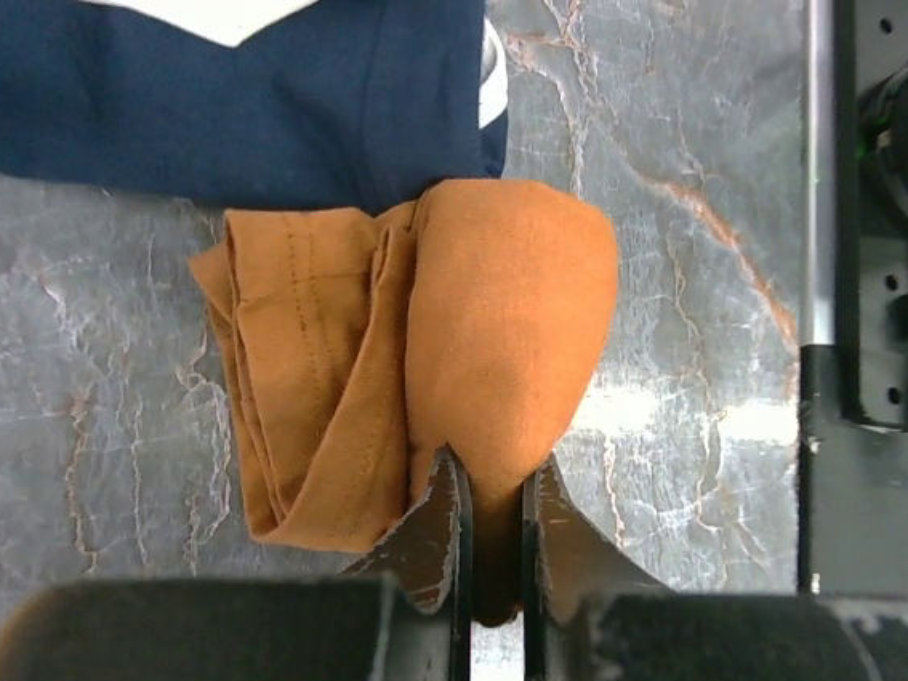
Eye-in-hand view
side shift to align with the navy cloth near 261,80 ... Left by 60 millimeters.
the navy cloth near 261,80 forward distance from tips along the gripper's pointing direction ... 76 millimeters.
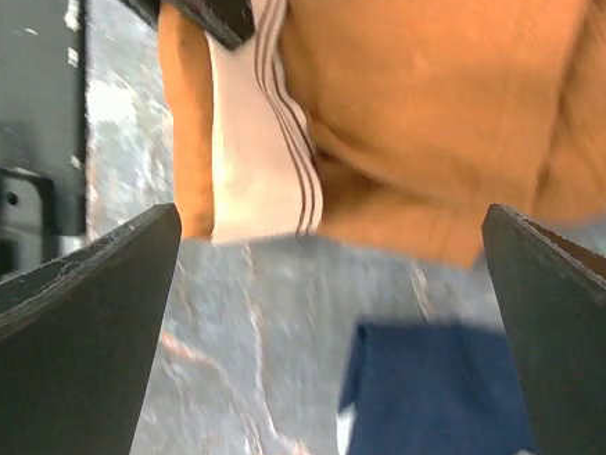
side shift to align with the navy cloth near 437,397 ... Right by 37 millimeters.
